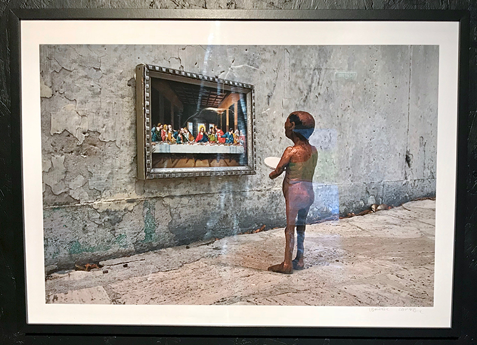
- What's the framed photograph's width (cm)?
- 84.6 centimetres wide.
- What is the length of the black picture frame located at (242, 16) at its widest or tallest, whichever is longer (cm)?
- Around 86.4 centimetres, longest side.
- What's the camera's distance to the framed photograph (cm)?
- Around 93.5 centimetres.
